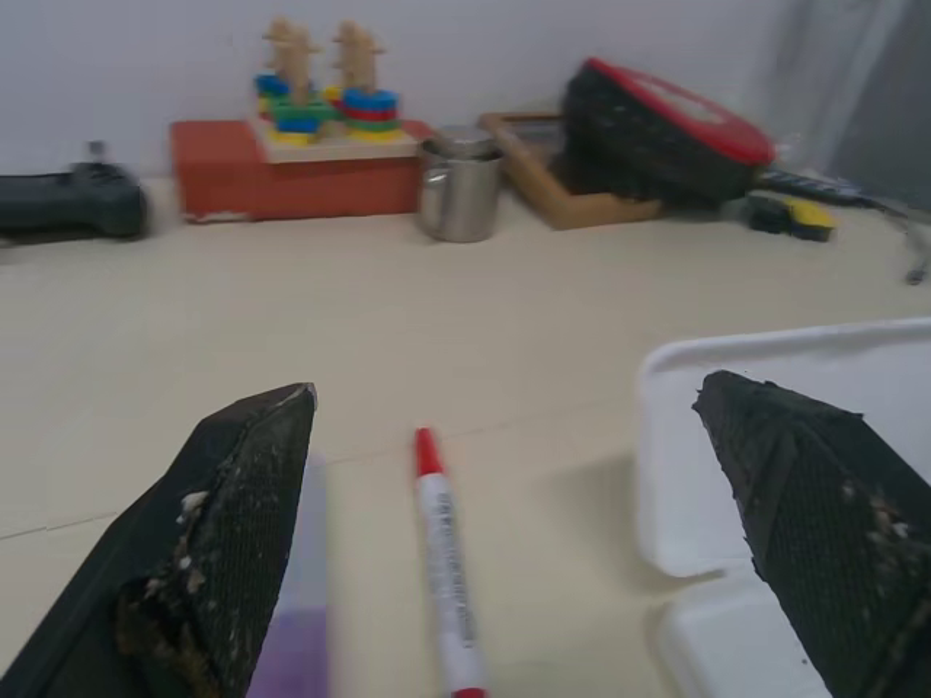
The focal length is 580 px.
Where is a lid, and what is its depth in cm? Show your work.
Pixel: (457, 141)
Edges: (435, 142), (493, 142)
Span in pixels = 493 - 435 = 58 px
True span: about 4.8 cm
Distance = focal length * true span / span in pixels = 580 * 4.8 / 58 = 48.0 cm
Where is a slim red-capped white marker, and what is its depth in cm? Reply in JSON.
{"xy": [460, 655], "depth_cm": 20.1}
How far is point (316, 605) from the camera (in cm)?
21.1
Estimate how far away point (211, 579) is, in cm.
6.2
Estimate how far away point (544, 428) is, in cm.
30.4
